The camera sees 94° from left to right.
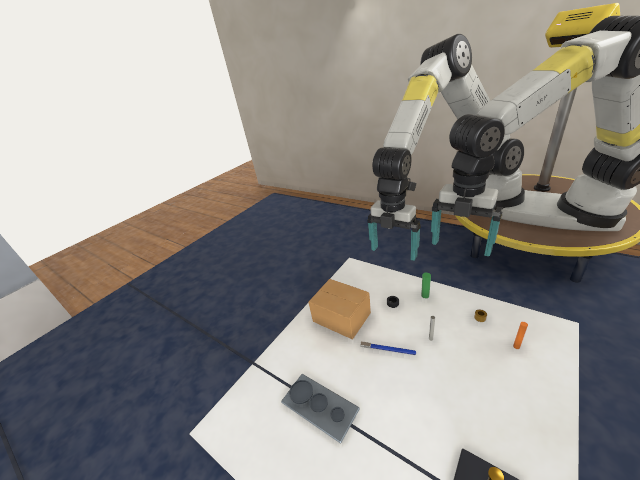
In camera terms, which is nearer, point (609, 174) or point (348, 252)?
point (609, 174)

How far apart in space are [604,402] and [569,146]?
2042 mm

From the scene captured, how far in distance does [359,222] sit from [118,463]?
3.879ft

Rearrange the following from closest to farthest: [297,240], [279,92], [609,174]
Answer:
[609,174], [297,240], [279,92]

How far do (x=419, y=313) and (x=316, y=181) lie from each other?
2.812 m

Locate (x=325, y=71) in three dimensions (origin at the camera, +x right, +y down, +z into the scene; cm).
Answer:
(5.2, -158.0, 277.7)

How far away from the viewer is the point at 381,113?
268.1cm

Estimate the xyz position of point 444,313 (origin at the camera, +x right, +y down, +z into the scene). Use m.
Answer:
(0.386, 0.228, 0.918)

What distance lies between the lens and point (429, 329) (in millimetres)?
877

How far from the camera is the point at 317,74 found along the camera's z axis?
283.8 cm

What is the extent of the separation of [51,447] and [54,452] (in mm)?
22

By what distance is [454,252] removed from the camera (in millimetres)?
1162

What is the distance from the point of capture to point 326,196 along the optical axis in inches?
139.52

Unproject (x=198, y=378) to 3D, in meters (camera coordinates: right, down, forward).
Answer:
(-0.350, 0.399, 0.854)

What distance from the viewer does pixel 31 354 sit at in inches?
40.44

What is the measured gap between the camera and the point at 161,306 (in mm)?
1141

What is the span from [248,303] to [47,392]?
2.066 feet

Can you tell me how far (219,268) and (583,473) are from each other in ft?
4.057

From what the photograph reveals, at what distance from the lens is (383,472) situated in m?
0.605

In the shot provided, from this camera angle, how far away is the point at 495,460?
0.596 m

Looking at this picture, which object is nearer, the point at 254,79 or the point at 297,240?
the point at 297,240

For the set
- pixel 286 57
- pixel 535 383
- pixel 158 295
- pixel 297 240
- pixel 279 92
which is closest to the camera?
pixel 535 383

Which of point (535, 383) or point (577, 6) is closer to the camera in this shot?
point (535, 383)
